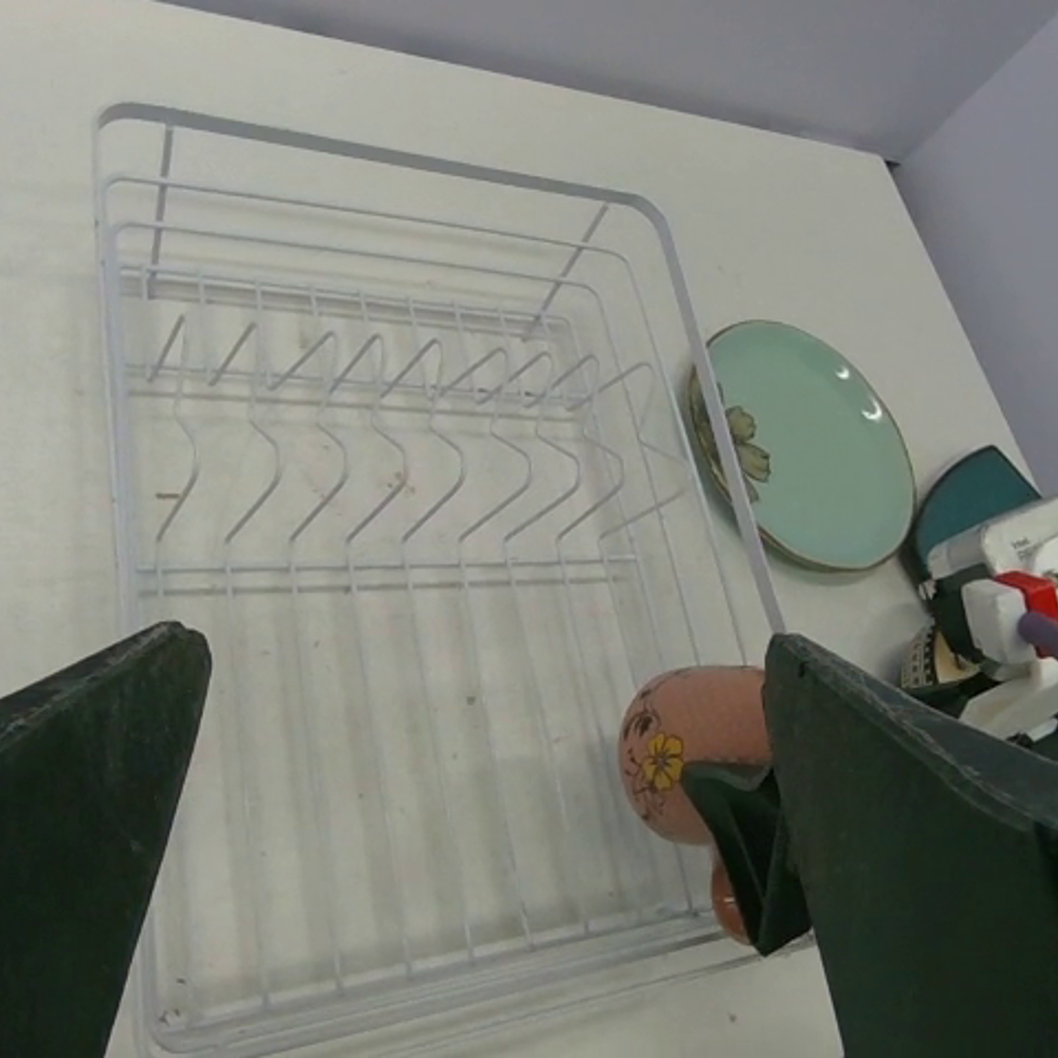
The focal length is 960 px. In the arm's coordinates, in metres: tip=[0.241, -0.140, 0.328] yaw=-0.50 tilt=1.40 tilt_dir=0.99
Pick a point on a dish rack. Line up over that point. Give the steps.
Dish rack: pixel (417, 519)
Where the gripper would land: (172, 900)
Offset right in the picture ≈ 0.096 m
Offset up in the picture ≈ 0.208 m
Picture right, in the arm's axes = (cos(yaw), sin(yaw)) = (cos(-0.50), sin(-0.50)) = (0.878, -0.479)
Picture up, in the arm's axes = (-sin(yaw), cos(yaw)) = (0.479, 0.878)
Move = offset right * picture right + offset up * picture up = 0.096 * (0.878, -0.479) + 0.208 * (0.479, 0.878) = (0.184, 0.137) m
Goal = tip + move = (0.241, -0.140) + (0.184, 0.137) = (0.425, -0.003) m
Length of the move = sqrt(0.184^2 + 0.137^2) = 0.229 m
Lined up to begin with (within 0.02 m)? 0.229 >= 0.02, so no
